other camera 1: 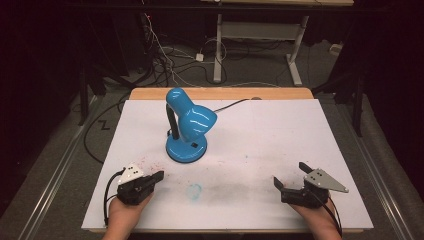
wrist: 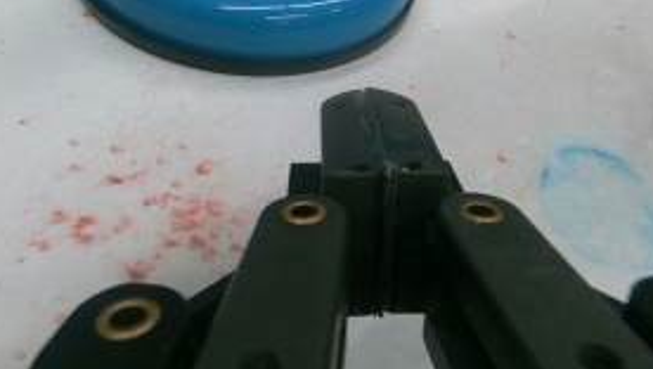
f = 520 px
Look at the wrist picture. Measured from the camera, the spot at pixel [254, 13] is 17 cm away.
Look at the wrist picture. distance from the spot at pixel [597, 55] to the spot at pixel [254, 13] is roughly 15 cm
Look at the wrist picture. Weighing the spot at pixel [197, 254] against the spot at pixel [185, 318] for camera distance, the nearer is the spot at pixel [185, 318].
